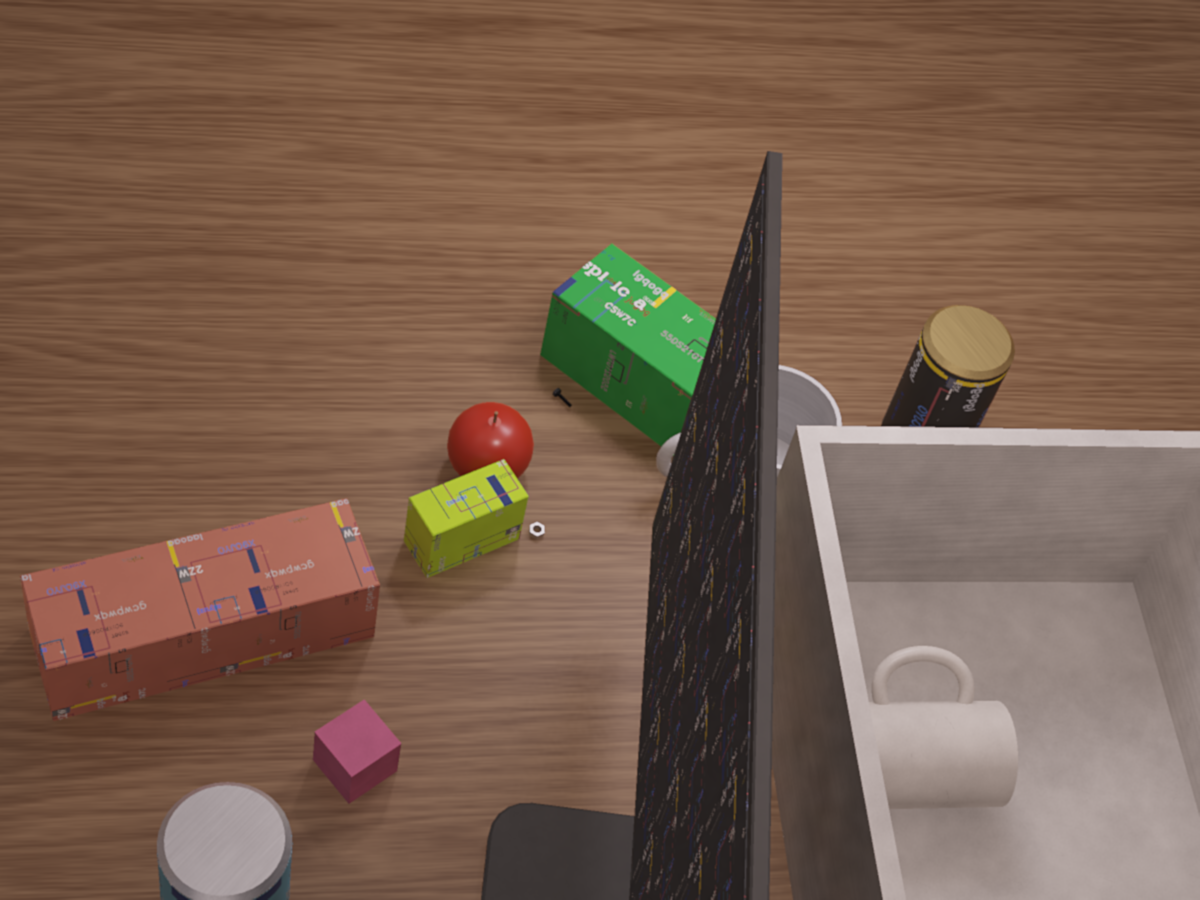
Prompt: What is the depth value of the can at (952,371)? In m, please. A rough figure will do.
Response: 1.4m

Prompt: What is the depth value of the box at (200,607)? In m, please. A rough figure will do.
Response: 1.2m

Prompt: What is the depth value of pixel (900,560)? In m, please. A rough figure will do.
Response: 1.4m

